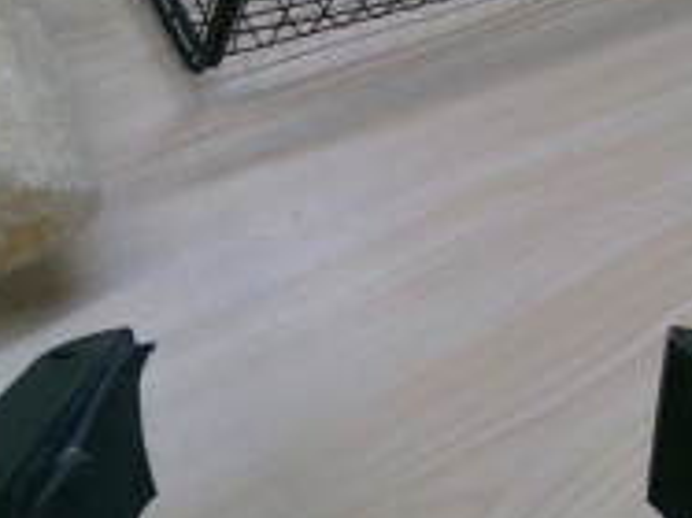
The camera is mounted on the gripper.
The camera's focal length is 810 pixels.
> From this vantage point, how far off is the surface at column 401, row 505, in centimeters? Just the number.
20
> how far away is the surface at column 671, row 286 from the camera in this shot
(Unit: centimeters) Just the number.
26
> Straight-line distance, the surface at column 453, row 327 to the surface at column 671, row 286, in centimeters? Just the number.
8
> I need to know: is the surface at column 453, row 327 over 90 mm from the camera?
yes
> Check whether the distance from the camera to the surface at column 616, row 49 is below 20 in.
yes
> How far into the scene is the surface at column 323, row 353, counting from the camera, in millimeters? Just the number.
207
